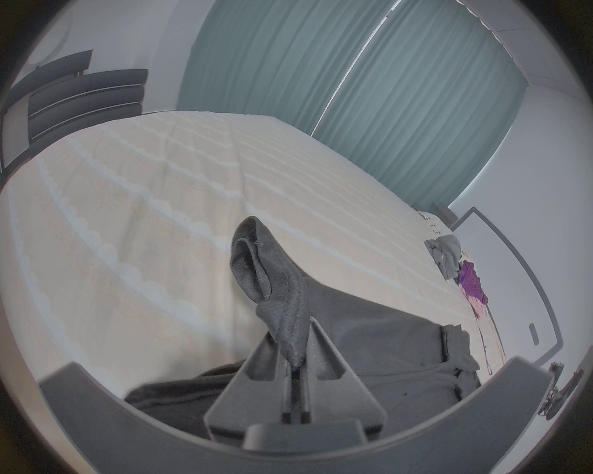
Please determine whether point x=418, y=239 is closer to the camera than point x=364, y=158. (yes/no)
=> Yes.
Please determine whether point x=398, y=156 is closer to the camera than point x=344, y=186. (yes/no)
=> No.
Please determine whether point x=164, y=293 is closer to the camera than point x=209, y=195. (yes/no)
=> Yes.
what depth is point x=371, y=154 at
=> Roughly 1319 millimetres from the viewpoint.
In three-dimensional space, how far apart are point x=344, y=186 and point x=164, y=293?
=> My estimate is 523 millimetres.
